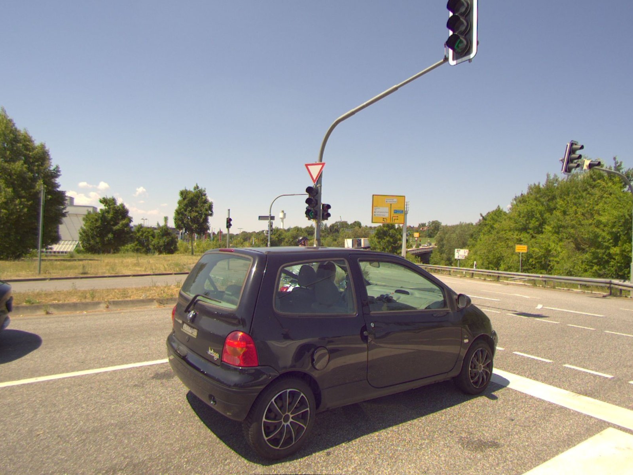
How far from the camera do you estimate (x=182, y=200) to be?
43.3m

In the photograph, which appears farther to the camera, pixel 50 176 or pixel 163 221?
pixel 163 221

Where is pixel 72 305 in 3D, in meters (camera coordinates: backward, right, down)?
(-7.12, -4.62, 1.24)

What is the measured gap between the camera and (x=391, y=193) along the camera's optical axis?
165ft

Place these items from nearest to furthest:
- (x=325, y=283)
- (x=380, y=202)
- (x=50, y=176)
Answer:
(x=325, y=283) → (x=50, y=176) → (x=380, y=202)

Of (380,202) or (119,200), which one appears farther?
(380,202)

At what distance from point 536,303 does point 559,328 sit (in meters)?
4.53

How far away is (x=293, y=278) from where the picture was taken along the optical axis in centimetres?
398

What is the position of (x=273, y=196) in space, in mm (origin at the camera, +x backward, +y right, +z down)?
(-33824, -3774, -3473)

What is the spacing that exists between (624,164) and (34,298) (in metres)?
43.0

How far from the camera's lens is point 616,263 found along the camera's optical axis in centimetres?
2755

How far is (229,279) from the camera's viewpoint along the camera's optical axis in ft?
8.44

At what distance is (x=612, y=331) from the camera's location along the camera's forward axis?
305 inches

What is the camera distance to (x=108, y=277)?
13363 millimetres

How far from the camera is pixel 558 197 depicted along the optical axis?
4073 centimetres

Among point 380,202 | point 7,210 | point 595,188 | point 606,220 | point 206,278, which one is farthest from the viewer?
point 380,202

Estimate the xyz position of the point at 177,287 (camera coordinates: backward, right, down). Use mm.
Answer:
(-3229, -1179, 403)

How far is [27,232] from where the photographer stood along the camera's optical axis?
2218 cm

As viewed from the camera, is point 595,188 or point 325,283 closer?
point 325,283

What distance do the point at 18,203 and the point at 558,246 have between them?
4089 centimetres

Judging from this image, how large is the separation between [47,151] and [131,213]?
59.7 ft

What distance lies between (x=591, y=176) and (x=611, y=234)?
12.0 metres

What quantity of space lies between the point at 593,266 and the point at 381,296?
102 ft
